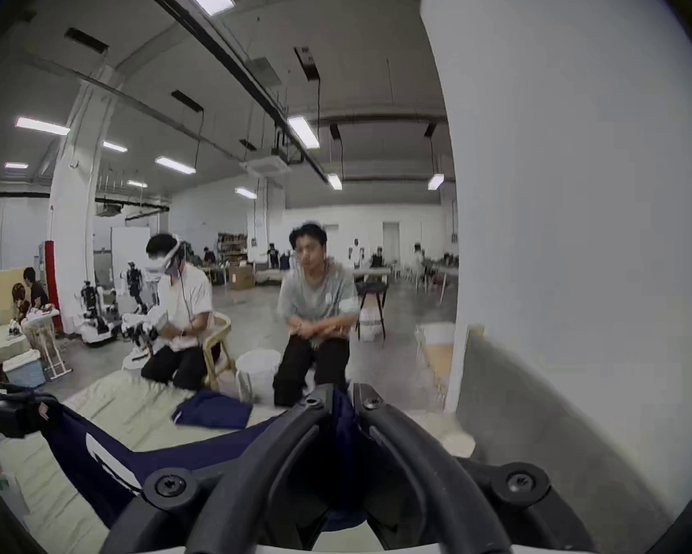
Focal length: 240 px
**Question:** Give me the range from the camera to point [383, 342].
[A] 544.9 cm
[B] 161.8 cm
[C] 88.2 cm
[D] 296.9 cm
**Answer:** D

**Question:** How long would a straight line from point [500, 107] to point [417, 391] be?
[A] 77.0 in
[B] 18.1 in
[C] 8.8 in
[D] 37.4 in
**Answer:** A

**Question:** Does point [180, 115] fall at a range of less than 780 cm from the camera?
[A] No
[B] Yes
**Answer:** B

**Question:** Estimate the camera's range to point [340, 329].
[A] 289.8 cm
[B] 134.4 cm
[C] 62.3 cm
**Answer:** B

